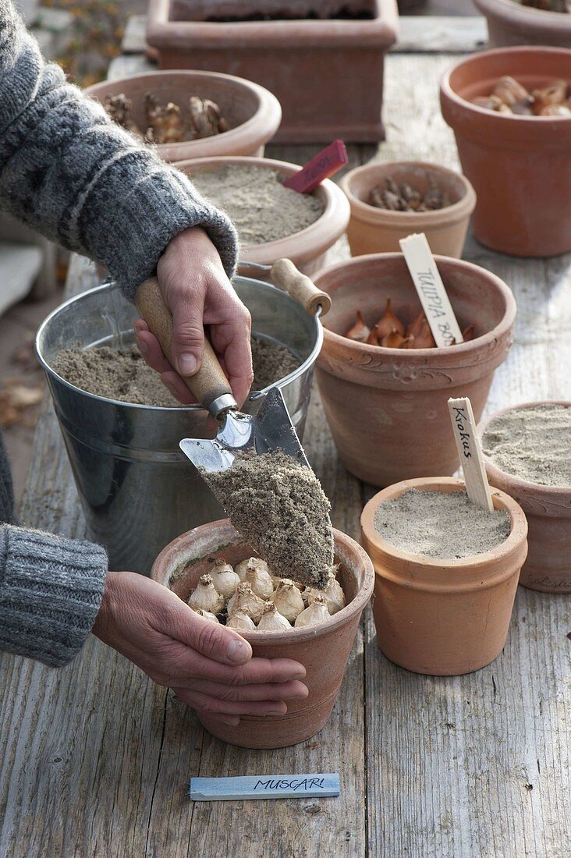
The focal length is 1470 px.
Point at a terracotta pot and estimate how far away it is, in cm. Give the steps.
Pixel: (406, 380)
Endpoints: (369, 481), (441, 257)
Apparent size = √((441 − 369)² + (481 − 257)²) = 235 px
Physical size ≈ 22.0 cm
Depth = focal length × physical size / apparent size = 1470 × 22.0 / 235 = 137.6 cm
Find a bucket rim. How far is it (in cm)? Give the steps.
Pixel: (172, 409)
Endpoints: (36, 352), (320, 349)
Apparent size = √((320 − 36)² + (352 − 349)²) = 284 px
Physical size ≈ 24.1 cm
Depth = focal length × physical size / apparent size = 1470 × 24.1 / 284 = 124.7 cm
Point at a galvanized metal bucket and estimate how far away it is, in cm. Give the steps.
Pixel: (150, 436)
Endpoints: (87, 526), (257, 281)
Apparent size = √((257 − 87)² + (526 − 281)²) = 298 px
Physical size ≈ 25.8 cm
Depth = focal length × physical size / apparent size = 1470 × 25.8 / 298 = 127.3 cm
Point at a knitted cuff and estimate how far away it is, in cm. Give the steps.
Pixel: (147, 218)
Endpoints: (82, 211), (232, 226)
Apparent size = √((232 − 82)² + (226 − 211)²) = 151 px
Physical size ≈ 13.0 cm
Depth = focal length × physical size / apparent size = 1470 × 13.0 / 151 = 126.6 cm
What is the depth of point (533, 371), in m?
1.542
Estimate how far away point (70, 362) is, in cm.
130.1
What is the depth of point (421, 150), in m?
1.953
